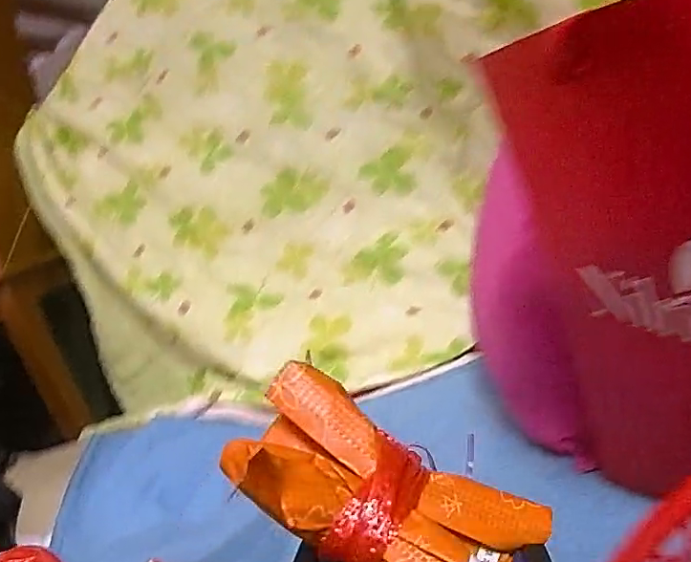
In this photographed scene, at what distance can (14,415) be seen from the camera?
1.153m

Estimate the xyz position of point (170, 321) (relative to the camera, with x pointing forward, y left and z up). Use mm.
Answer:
(1050, 322, -65)

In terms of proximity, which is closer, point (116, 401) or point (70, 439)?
point (70, 439)

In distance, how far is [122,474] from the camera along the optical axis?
787 mm

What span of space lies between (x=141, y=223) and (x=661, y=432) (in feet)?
3.486

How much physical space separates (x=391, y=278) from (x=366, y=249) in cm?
7.8

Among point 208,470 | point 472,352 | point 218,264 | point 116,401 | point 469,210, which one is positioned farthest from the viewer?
point 116,401

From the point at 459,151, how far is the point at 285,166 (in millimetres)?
337

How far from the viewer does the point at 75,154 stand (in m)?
1.194

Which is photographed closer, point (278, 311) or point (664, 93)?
point (664, 93)

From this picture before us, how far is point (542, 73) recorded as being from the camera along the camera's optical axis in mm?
264

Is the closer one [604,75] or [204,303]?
[604,75]

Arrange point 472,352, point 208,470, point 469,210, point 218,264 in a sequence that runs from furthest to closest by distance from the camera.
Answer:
1. point 218,264
2. point 469,210
3. point 472,352
4. point 208,470

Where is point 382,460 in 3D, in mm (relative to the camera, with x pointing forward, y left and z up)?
(107, -7, -34)

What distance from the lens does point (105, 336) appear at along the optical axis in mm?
1246

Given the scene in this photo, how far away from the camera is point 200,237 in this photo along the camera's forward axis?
1.131m

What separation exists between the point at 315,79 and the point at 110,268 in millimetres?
531

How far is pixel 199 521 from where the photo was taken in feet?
2.138

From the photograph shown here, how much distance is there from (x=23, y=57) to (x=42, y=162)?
0.411 meters

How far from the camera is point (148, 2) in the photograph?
1138 mm

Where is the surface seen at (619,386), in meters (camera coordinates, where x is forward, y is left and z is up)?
(0.336, -0.172, -0.062)

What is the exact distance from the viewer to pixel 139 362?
48.71 inches

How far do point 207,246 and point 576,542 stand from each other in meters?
0.916
